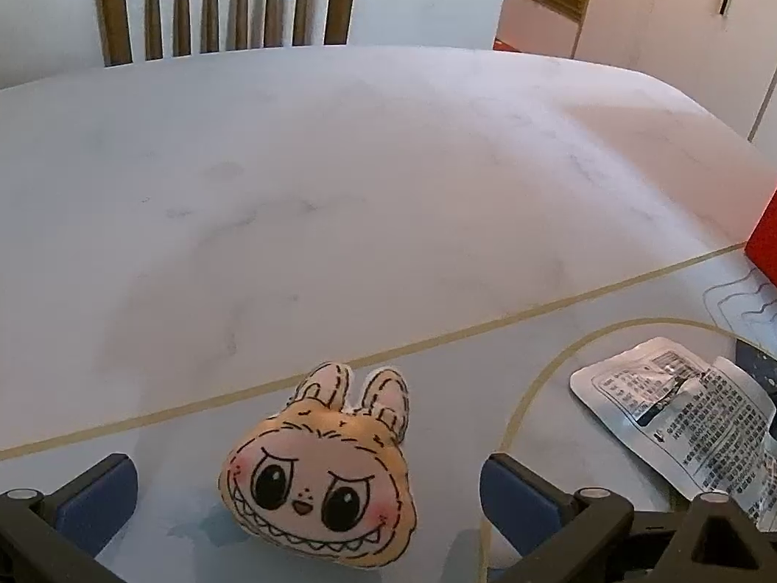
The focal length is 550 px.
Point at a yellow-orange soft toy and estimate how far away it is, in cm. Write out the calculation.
Position in the image: (317, 480)
Endpoints: (221, 473), (405, 461)
Apparent size = sqrt((405 - 221)^2 + (473 - 461)^2) = 184 px
Actual size: about 4.8 cm
Depth = focal length * actual size / apparent size = 550 * 4.8 / 184 = 14.3 cm
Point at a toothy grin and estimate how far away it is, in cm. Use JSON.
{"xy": [256, 523], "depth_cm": 13.6}
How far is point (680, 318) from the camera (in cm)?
22.3
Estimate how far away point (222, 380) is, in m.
0.183
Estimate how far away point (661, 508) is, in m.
0.156
